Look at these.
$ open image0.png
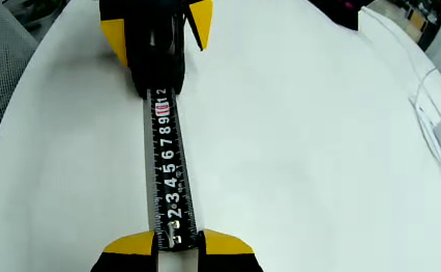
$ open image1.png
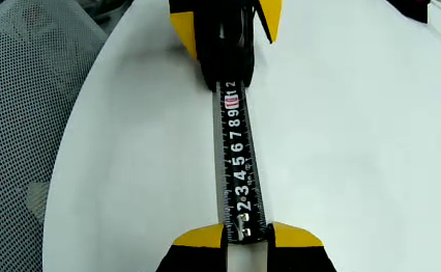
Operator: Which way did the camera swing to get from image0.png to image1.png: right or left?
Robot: left
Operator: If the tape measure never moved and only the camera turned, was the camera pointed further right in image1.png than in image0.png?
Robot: no
